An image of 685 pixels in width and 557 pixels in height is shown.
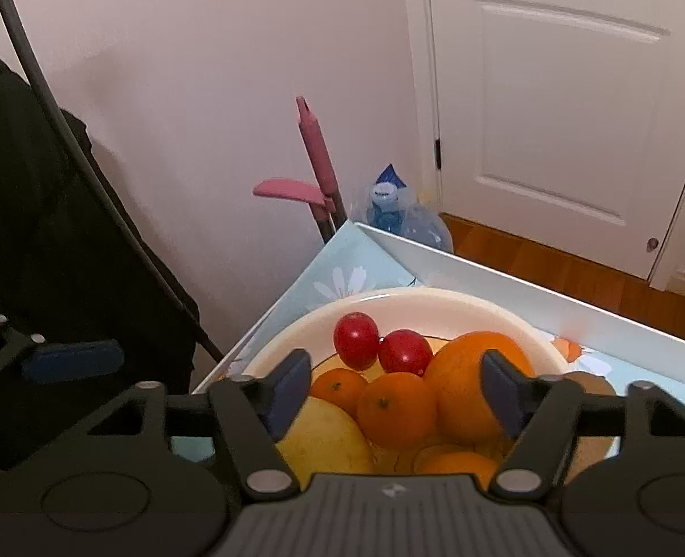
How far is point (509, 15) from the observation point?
0.844 meters

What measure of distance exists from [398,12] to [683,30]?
730mm

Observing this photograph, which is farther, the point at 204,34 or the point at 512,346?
the point at 204,34

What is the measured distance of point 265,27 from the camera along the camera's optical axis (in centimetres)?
69.7

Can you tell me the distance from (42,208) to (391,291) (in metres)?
0.392

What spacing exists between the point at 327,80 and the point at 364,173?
1.029 feet

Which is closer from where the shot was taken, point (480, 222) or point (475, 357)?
point (475, 357)

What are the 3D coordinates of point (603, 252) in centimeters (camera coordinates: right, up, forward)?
(81.3, 7.5, 115.4)

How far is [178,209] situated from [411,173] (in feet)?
2.775

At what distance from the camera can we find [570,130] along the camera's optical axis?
0.962 meters

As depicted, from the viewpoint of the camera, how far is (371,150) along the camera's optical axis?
3.698 ft

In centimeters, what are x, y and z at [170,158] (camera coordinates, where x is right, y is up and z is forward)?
(-29.7, 19.9, 66.2)

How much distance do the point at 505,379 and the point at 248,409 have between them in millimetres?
65

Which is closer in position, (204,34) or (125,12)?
(125,12)

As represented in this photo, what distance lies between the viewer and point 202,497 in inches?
2.12

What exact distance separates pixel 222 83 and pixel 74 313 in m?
0.473

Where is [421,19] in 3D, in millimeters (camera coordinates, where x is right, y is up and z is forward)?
(200, 704, 990)

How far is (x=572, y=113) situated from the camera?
0.922 meters

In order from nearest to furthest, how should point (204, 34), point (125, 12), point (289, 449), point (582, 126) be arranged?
point (289, 449)
point (125, 12)
point (204, 34)
point (582, 126)

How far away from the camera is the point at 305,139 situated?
0.420 metres

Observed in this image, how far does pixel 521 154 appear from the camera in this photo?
1.117m

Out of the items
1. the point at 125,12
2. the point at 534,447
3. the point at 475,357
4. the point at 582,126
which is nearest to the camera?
the point at 534,447

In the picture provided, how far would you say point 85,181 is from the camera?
376 mm
